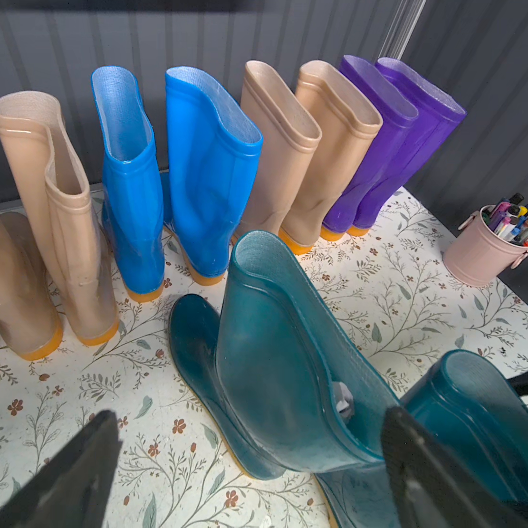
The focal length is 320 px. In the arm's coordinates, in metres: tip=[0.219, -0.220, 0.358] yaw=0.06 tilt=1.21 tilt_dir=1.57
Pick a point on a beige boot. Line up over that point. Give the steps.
Beige boot: pixel (50, 176)
Going straight down, the gripper lands at: (199, 514)
Offset right in the picture ≈ -0.147 m
Offset up in the picture ≈ 0.179 m
Picture right, in the arm's axes = (cos(yaw), sin(yaw)) = (cos(0.06), sin(0.06)) = (0.998, 0.060)
Picture up, in the arm's axes = (-sin(yaw), cos(yaw)) = (-0.060, 0.998)
Move = offset right × picture right + offset up × picture up = -0.147 × (0.998, 0.060) + 0.179 × (-0.060, 0.998) = (-0.157, 0.170) m
Goal = tip + move = (0.219, -0.220) + (-0.157, 0.170) = (0.062, -0.050) m
Length of the move = √((-0.157)² + 0.170²) = 0.231 m
Lined up before moving (within 0.02 m)? 0.231 ≥ 0.02, so no
